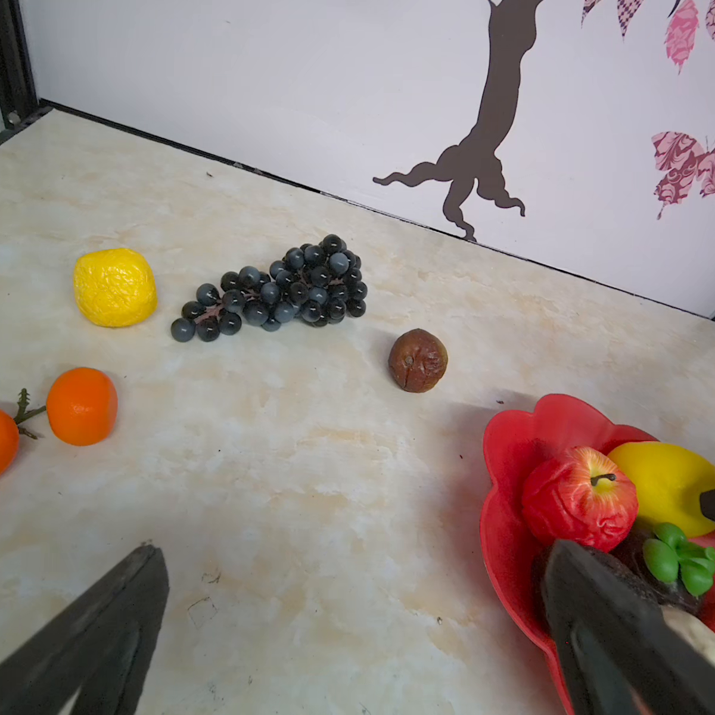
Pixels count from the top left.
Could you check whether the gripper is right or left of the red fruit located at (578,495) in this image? Left.
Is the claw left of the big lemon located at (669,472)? Yep.
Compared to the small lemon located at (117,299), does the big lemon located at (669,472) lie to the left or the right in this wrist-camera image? Right.
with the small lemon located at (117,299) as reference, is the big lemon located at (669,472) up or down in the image Down.
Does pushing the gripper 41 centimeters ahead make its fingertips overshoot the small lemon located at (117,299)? Yep.
